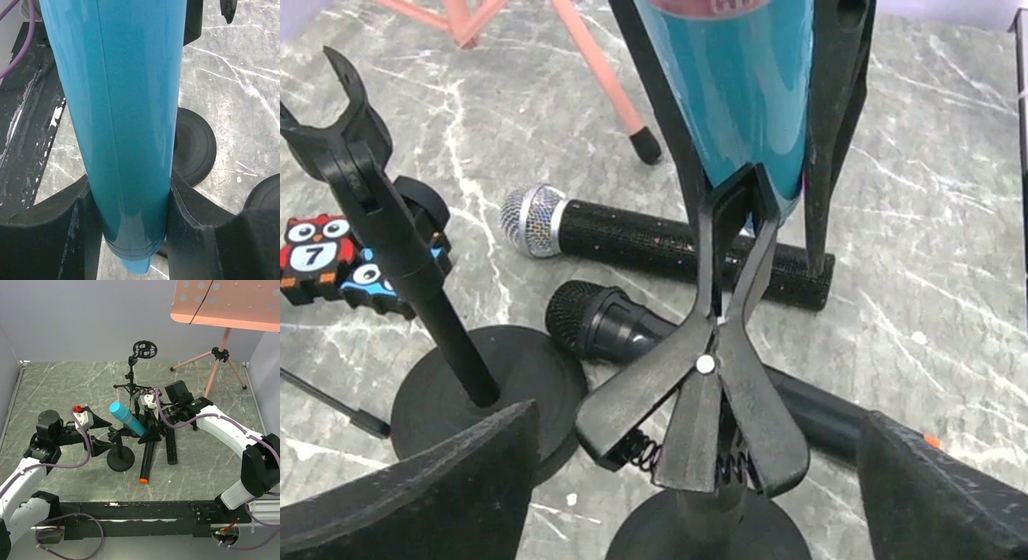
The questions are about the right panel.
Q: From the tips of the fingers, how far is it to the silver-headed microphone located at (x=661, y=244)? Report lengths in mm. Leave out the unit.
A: 277
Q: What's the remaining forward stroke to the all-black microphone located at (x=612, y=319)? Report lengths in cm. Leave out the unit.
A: 16
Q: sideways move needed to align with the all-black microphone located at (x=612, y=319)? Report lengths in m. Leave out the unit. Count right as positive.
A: -0.06
